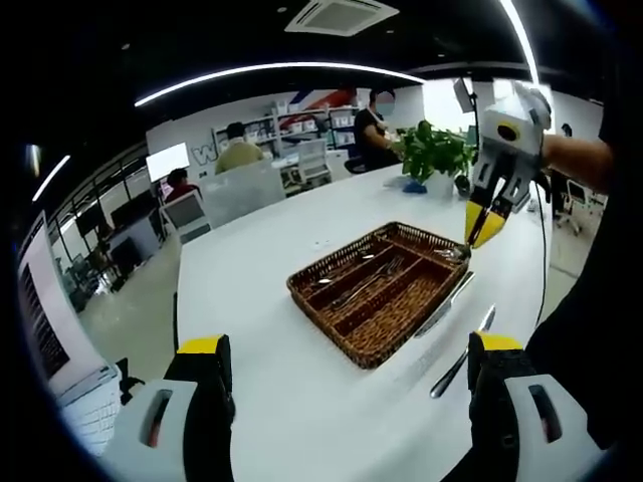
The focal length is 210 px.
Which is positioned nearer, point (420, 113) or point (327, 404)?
point (327, 404)

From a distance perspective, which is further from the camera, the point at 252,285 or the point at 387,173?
the point at 387,173

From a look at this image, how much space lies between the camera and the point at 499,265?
0.425 meters

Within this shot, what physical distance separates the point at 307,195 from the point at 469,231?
1021mm

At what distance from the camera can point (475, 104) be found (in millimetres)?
1421

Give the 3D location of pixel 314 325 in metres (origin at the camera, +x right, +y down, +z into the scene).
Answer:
(-0.050, 0.149, 0.381)

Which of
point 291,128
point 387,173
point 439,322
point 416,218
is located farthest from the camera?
point 291,128

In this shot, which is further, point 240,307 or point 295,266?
point 295,266

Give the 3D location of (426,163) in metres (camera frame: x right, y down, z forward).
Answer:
(0.342, -0.339, 0.758)

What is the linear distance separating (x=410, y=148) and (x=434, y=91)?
5428mm

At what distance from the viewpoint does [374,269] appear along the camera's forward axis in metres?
0.475

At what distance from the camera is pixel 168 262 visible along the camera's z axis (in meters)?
2.437

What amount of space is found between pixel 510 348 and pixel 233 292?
56.2 cm

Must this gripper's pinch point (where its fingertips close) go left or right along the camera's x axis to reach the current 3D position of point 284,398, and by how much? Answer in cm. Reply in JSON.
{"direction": "left", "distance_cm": 8.4}

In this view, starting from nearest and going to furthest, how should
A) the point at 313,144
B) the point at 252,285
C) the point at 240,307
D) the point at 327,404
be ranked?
the point at 327,404 → the point at 240,307 → the point at 252,285 → the point at 313,144

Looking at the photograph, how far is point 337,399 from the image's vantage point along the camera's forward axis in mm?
251

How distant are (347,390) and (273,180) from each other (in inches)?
45.25

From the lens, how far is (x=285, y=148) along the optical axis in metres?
4.625

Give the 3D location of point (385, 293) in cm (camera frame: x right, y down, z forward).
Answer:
(8.2, 8.7, 38.7)

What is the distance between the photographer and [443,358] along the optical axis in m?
0.276

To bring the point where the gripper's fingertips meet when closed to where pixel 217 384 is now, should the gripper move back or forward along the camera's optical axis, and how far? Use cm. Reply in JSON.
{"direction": "back", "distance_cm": 6.3}

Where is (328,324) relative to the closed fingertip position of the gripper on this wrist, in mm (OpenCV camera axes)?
(-19, 72, 195)

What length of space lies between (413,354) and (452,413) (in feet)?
0.400

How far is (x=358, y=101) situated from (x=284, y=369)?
6157mm

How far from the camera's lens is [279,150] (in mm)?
4547

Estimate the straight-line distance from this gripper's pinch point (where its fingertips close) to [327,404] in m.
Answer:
0.214

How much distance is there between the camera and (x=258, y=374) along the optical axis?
295 millimetres
